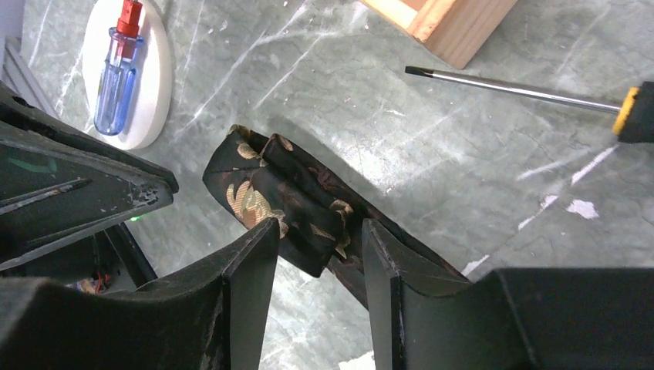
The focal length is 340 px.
> Which is further off, the spot at (x=528, y=310) or the blue-handled screwdriver @ (x=115, y=77)?
The blue-handled screwdriver @ (x=115, y=77)
> What's the distance from my viewpoint to the white disc @ (x=150, y=116)? Measure in cm.
24.3 centimeters
> How far back from the lens is the spot at (x=327, y=82)? Measure in cm.
16.8 centimeters
> Determine the distance from the blue-handled screwdriver @ (x=115, y=77) to the white disc @ (x=150, y=116). Measure in cm.
3.5 centimeters
> Camera-to-spot at (x=387, y=156) range? Measure in cm.
15.5 centimeters
> The spot at (x=3, y=119) — depth? Measure in cm.
15.1 centimeters
